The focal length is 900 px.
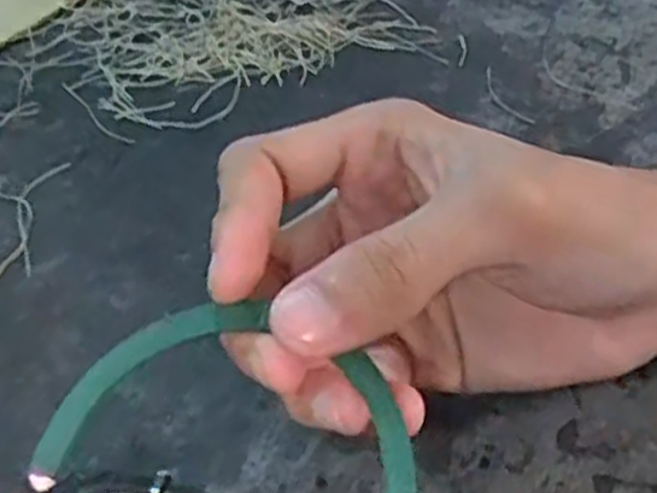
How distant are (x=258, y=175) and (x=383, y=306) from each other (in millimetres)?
51

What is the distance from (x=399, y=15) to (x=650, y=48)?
0.12m

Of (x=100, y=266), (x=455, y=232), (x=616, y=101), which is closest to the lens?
(x=455, y=232)

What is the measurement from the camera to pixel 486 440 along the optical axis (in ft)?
0.84

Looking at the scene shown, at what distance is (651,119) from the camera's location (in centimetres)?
37.2

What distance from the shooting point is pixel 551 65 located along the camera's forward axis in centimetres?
40.7

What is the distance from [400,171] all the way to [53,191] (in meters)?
0.17

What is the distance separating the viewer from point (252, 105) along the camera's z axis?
1.284 ft

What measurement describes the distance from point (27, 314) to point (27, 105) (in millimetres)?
133

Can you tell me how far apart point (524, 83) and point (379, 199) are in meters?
0.19

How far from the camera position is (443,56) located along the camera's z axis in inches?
16.35

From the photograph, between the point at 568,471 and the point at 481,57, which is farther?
the point at 481,57

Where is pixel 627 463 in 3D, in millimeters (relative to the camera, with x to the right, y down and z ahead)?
(82, 59, 249)

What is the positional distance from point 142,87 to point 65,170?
66 mm

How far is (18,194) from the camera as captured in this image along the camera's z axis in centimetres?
34.6

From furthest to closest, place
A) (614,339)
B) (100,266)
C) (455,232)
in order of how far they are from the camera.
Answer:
1. (100,266)
2. (614,339)
3. (455,232)

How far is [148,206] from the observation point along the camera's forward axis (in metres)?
0.34

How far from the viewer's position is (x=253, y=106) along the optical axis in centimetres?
39.1

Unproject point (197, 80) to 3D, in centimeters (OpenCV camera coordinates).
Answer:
(-6.0, -7.6, 40.6)

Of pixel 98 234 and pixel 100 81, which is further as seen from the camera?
pixel 100 81

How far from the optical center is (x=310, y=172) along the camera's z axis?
0.23 m

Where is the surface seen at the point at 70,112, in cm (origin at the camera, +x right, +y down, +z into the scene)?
(-11.2, -5.8, 39.0)

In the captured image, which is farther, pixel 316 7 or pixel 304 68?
pixel 316 7
